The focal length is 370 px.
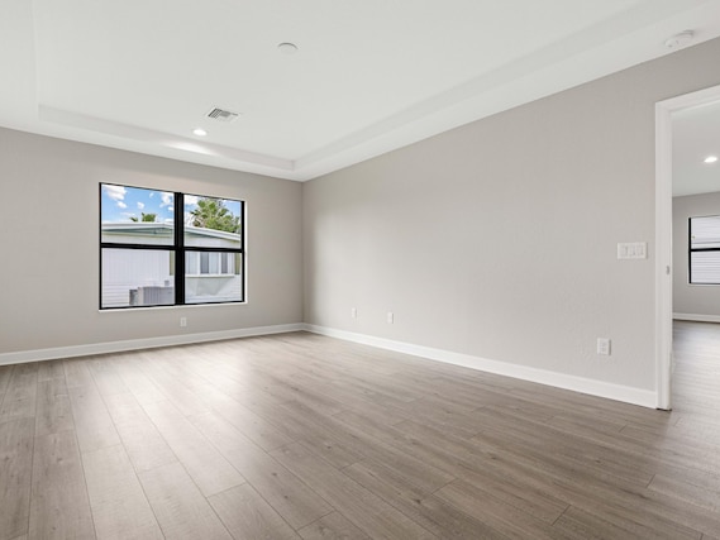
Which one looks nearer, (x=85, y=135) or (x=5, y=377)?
(x=5, y=377)

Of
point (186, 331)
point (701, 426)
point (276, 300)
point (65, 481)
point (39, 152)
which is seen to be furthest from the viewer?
point (276, 300)

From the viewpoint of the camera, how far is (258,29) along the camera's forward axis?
2.52m

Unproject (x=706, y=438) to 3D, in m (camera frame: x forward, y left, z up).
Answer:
(2.24, -2.03, -0.99)

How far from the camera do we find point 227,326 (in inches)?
212

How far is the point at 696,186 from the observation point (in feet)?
22.8

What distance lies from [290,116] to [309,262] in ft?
8.56

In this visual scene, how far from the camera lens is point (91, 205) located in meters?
4.30

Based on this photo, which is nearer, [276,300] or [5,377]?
[5,377]

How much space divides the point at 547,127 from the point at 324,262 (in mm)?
3503

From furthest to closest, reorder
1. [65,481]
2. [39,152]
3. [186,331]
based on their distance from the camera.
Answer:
1. [186,331]
2. [39,152]
3. [65,481]

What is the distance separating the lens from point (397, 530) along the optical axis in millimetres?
1420

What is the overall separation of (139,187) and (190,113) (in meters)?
1.46

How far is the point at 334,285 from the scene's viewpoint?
220 inches

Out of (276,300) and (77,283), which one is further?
(276,300)

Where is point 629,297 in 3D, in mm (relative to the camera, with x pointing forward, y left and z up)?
(2819, -1994, -205)

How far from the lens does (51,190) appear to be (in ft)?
13.3

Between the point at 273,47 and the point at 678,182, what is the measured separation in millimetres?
7416

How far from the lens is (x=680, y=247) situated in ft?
25.5

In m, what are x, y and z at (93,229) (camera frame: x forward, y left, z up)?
(4.31, 3.14, 0.48)

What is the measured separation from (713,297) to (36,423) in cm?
1022

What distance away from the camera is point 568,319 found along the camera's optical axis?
3127 millimetres

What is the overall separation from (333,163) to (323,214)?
2.84 ft
